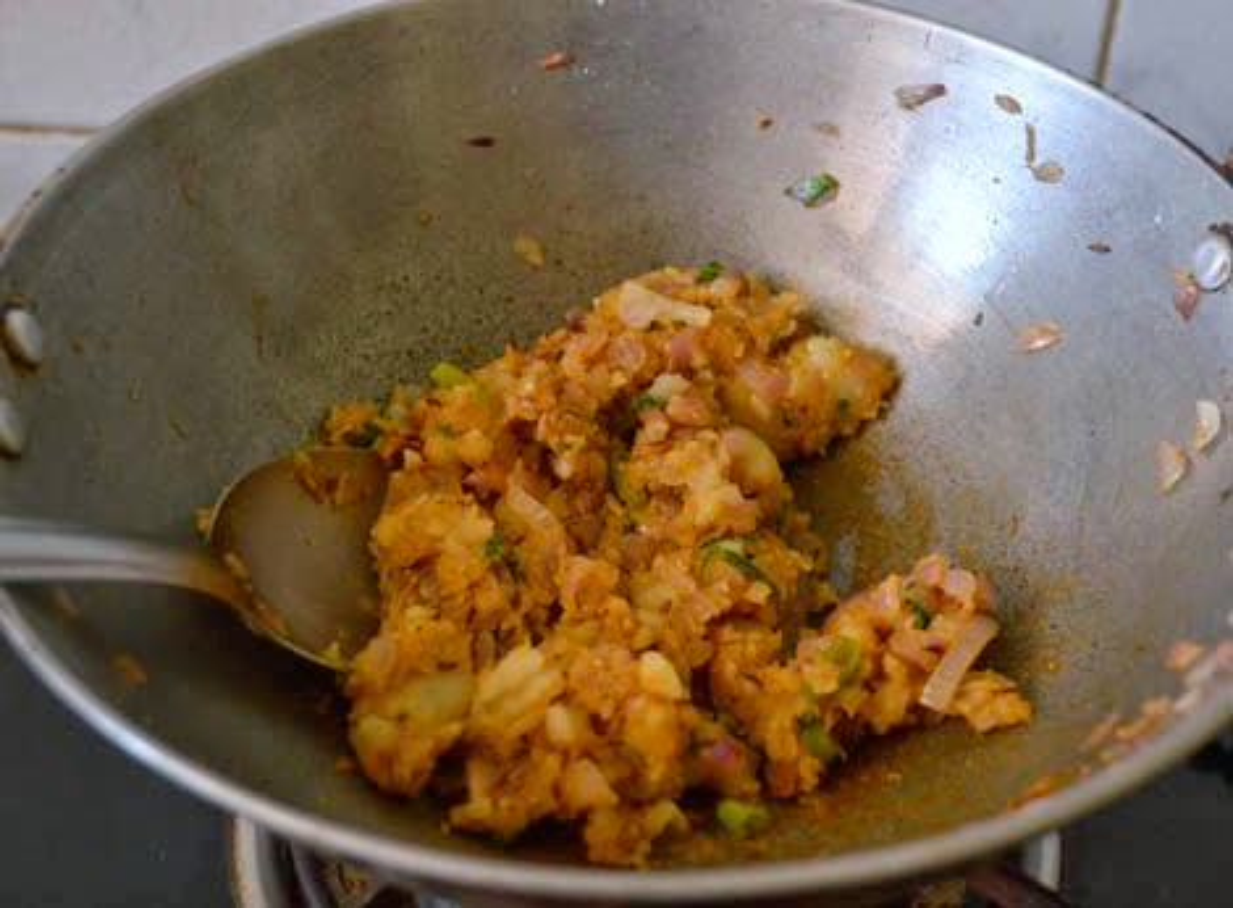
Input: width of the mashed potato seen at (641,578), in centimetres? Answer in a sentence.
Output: It's about 12.7 cm across.
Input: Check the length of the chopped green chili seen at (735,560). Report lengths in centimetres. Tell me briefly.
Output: Roughly 1.8 cm.
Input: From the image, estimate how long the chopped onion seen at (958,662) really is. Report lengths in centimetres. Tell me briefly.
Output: Approximately 2.2 cm.
